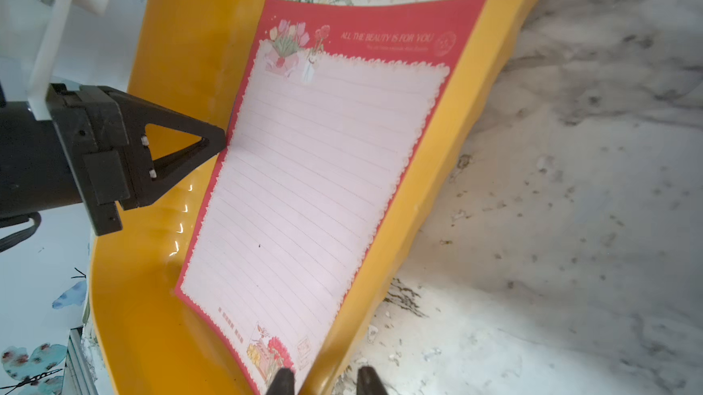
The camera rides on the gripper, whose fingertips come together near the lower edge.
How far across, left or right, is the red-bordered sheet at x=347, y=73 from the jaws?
14 millimetres to the right.
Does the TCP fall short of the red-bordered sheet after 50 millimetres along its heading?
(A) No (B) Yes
B
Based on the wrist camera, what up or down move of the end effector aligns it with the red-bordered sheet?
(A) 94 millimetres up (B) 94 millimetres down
A
